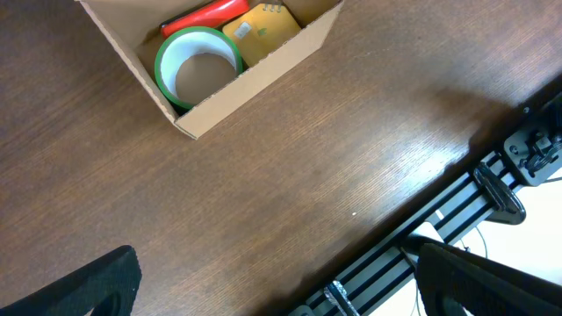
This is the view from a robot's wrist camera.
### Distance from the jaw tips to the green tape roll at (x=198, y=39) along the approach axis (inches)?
Approx. 10.5 in.

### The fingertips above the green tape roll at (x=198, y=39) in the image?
No.

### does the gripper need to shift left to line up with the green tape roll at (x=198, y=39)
Yes

